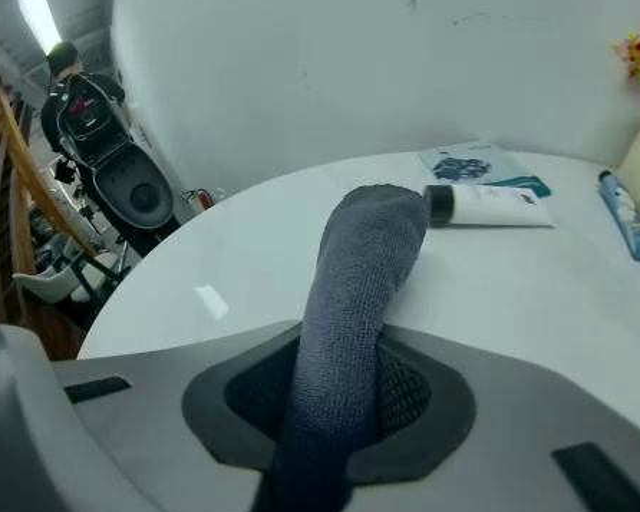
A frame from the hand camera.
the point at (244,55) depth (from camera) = 41 cm
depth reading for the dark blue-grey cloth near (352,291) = 9 cm
